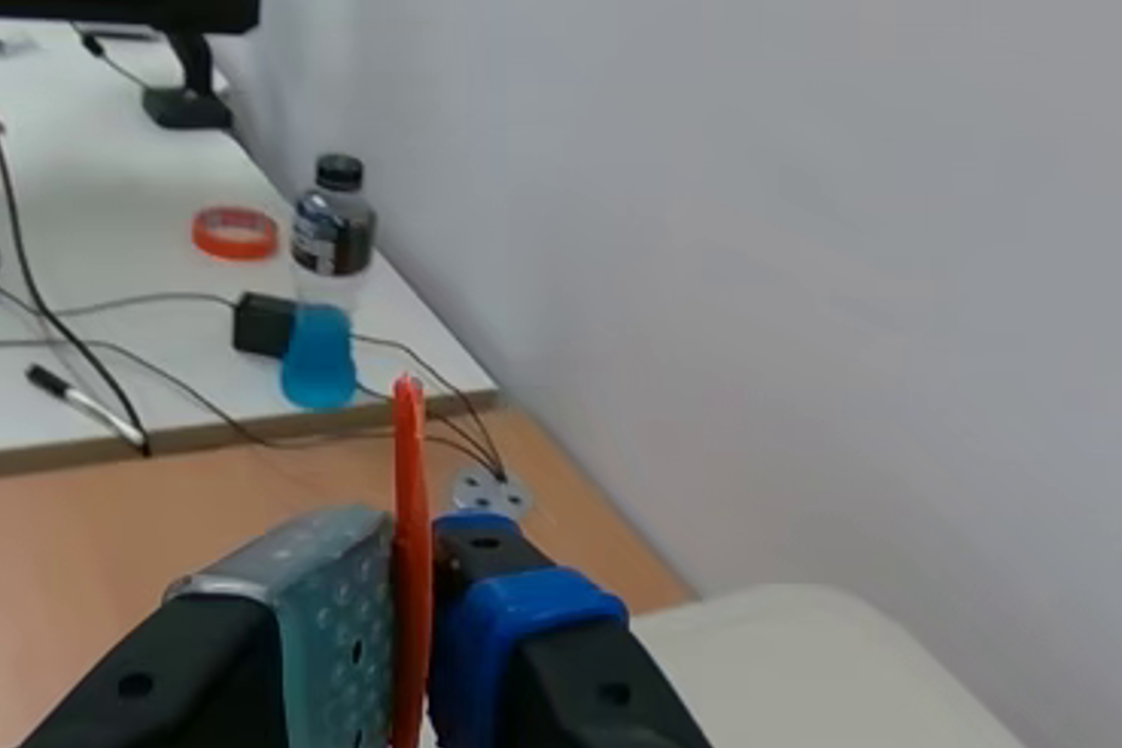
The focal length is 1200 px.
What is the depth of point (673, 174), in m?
0.908
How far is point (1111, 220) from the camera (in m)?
0.617
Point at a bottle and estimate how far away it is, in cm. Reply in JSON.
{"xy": [335, 223], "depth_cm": 97.0}
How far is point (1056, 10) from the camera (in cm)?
62.1
